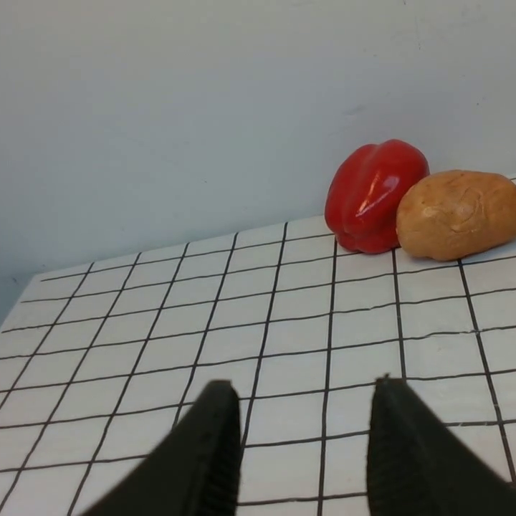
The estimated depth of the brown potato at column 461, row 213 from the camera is 0.442 m.
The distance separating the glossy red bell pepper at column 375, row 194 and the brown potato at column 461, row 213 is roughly 0.068 m.
